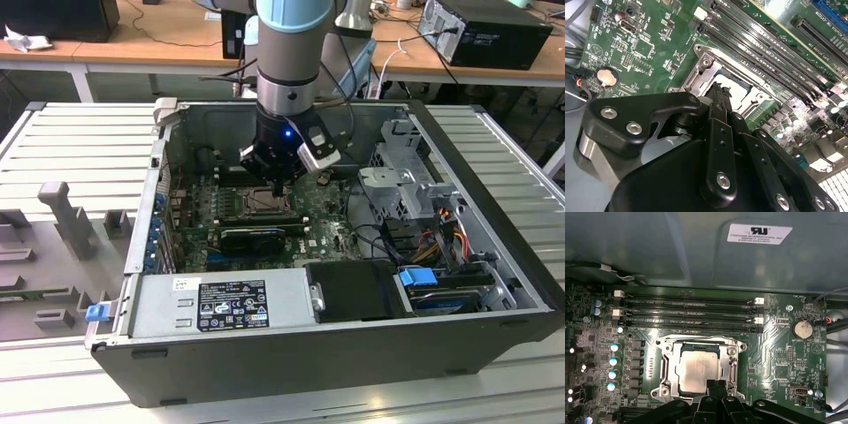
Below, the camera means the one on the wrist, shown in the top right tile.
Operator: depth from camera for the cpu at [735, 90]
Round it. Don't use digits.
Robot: Eighteen centimetres
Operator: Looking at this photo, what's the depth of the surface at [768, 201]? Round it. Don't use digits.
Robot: Six centimetres
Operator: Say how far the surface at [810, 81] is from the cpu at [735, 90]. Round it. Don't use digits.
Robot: Eight centimetres
